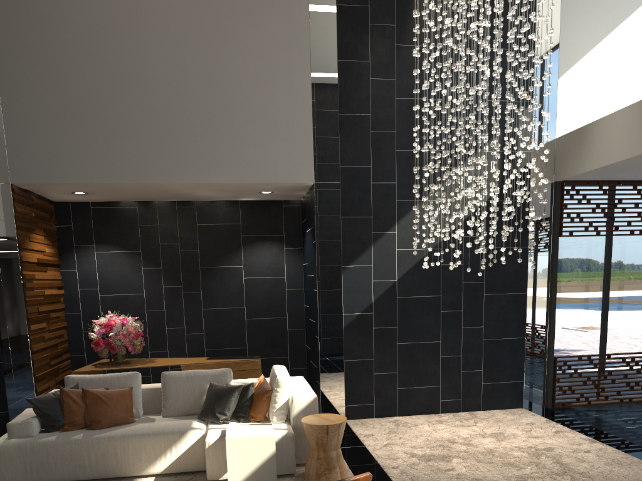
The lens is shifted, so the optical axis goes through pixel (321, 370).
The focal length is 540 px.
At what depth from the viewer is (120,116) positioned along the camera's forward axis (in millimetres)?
5709

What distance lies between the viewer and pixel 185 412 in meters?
5.30

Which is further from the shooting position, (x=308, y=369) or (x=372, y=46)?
(x=308, y=369)

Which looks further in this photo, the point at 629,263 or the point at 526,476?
the point at 629,263

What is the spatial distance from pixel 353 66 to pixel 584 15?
283cm

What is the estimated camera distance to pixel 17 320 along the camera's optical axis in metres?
5.88

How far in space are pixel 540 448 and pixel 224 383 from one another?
318 cm

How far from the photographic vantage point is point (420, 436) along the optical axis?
5.83m

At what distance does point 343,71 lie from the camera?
19.6 ft

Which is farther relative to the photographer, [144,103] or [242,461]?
[144,103]

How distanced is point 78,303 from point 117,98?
2685 mm

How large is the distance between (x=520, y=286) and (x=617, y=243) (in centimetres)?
139

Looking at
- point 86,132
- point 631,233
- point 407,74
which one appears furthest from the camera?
point 631,233

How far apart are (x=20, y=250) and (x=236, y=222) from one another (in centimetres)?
267

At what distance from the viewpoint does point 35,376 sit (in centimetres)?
601

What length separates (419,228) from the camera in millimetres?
6384

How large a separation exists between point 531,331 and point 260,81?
4.34 meters

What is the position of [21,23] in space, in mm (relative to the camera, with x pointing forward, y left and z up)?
(5439, 3018, 3492)

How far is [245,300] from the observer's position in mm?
7480

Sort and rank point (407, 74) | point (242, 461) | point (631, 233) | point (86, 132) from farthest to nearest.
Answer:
1. point (631, 233)
2. point (407, 74)
3. point (86, 132)
4. point (242, 461)

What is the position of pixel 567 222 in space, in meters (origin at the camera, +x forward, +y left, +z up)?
(6.53, -2.98, 1.79)

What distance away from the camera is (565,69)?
6345 mm

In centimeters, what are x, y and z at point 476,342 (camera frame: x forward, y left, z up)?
(672, -194, 34)
